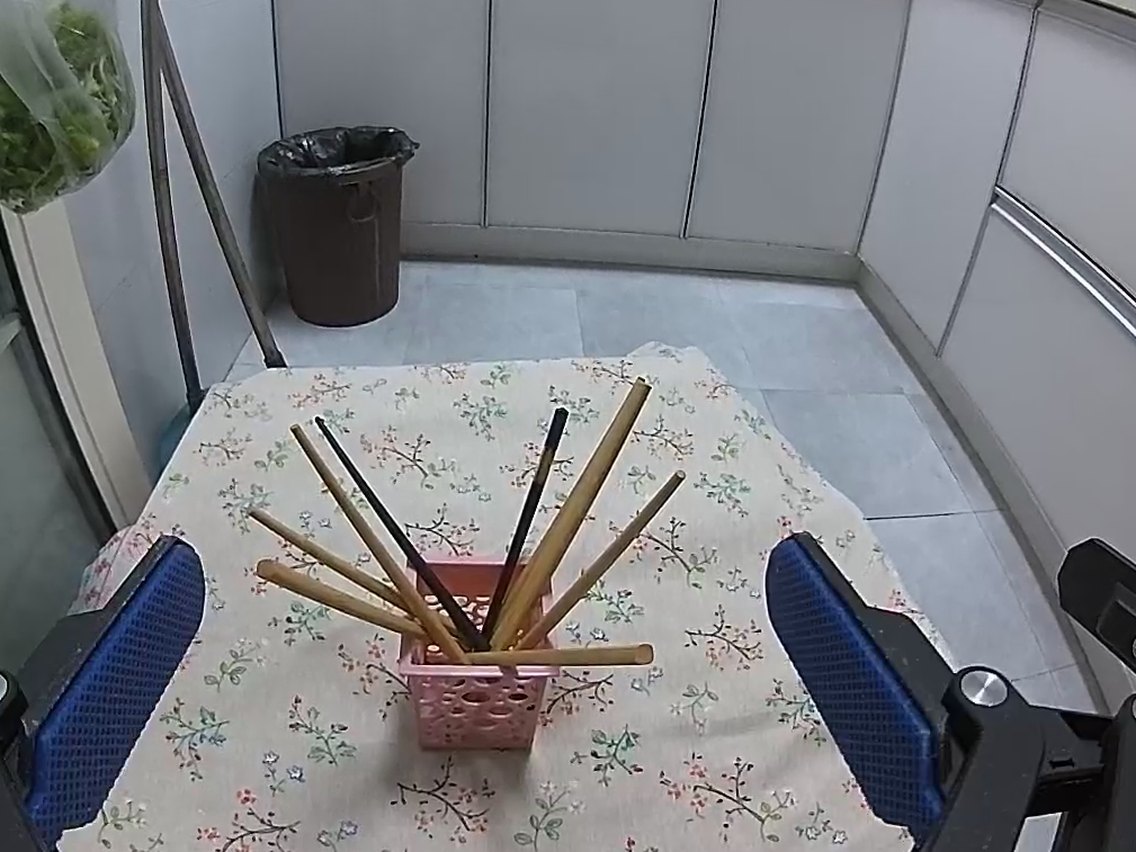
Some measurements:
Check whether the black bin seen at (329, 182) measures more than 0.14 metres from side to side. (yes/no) Yes
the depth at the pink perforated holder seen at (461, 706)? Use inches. 13.3 inches
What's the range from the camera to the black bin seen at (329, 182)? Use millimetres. 1068 millimetres
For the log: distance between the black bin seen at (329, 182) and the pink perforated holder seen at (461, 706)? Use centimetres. 89.5 centimetres
